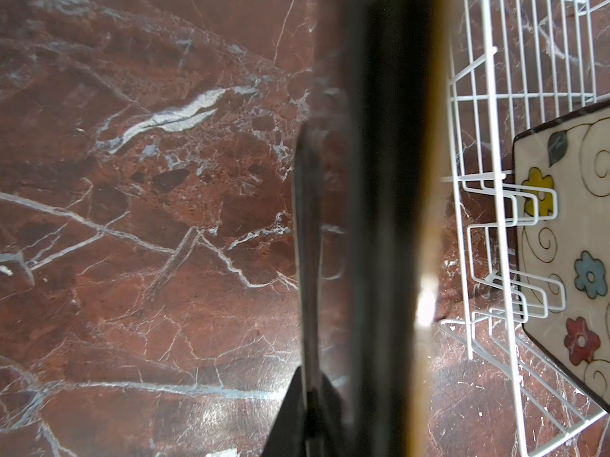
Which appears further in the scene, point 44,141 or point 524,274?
point 524,274

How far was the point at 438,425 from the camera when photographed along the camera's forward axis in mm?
321

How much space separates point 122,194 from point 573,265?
0.38 m

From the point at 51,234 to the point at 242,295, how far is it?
5.64 inches

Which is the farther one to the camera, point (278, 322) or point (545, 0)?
point (545, 0)

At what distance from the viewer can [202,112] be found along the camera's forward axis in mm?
247

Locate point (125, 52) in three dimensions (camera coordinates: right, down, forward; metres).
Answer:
(-0.138, -0.129, 0.235)

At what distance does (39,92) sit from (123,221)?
10.1cm

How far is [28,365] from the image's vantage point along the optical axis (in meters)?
0.23

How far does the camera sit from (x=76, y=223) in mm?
234

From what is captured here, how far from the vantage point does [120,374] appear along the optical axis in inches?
9.68

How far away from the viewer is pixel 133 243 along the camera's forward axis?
242 millimetres

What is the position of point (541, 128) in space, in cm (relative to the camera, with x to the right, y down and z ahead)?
(21.8, -8.6, 23.7)

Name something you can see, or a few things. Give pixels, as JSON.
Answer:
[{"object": "dark edge-on band", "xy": [388, 230]}]

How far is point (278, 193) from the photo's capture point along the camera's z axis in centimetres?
26.4

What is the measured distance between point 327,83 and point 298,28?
55 millimetres

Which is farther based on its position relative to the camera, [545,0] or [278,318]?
[545,0]

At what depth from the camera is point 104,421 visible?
24.5 centimetres
